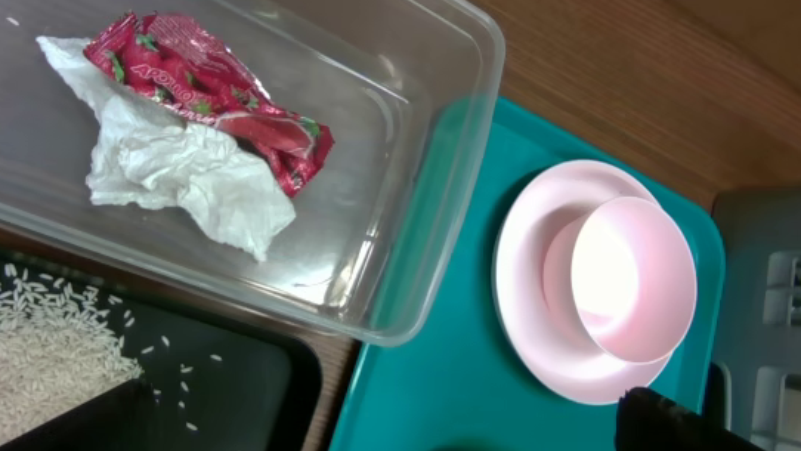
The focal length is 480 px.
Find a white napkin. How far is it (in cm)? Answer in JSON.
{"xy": [170, 163], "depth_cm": 25.6}
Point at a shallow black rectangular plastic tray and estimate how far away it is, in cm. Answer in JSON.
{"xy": [249, 399], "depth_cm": 29.1}
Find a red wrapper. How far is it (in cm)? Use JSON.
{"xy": [154, 51], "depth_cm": 25.1}
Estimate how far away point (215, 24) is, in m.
0.307
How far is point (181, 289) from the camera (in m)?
0.283
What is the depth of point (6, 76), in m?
0.266
